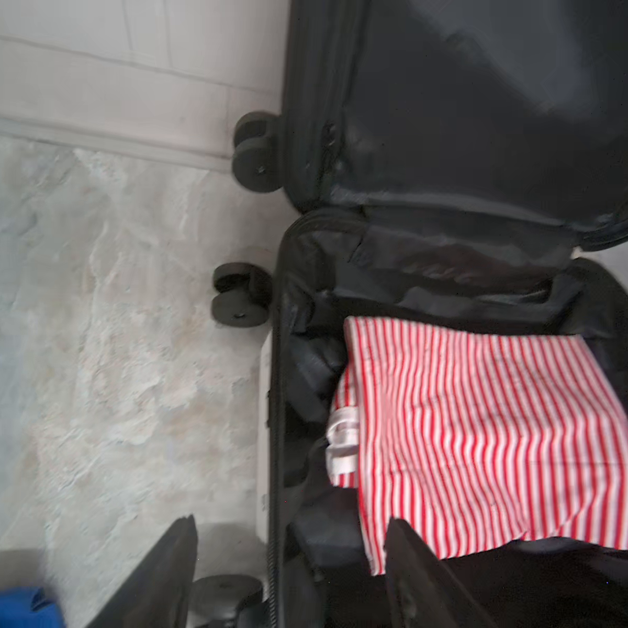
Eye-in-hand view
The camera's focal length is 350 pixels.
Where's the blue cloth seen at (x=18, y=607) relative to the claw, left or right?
Relative to the end effector, the blue cloth seen at (x=18, y=607) falls on the left.

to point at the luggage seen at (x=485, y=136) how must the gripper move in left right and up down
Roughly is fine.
The lateral and vertical move bringing the gripper in line with the luggage seen at (x=485, y=136) is 17 centimetres to the right and 9 centimetres up.

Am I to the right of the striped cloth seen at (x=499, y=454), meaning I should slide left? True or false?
False.

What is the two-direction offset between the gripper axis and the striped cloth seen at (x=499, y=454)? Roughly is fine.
Aligning the claw with the striped cloth seen at (x=499, y=454) in the gripper's own frame takes 19 centimetres to the right and 14 centimetres down.

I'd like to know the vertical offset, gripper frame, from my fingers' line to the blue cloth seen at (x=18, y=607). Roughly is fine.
The gripper-frame vertical offset from the gripper line to the blue cloth seen at (x=18, y=607) comes out to 18 centimetres down.

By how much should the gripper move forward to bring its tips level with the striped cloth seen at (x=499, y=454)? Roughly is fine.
The forward distance from the fingertips along the tool axis to the striped cloth seen at (x=499, y=454) is 17 centimetres.

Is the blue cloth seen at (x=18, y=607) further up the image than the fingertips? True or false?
False.

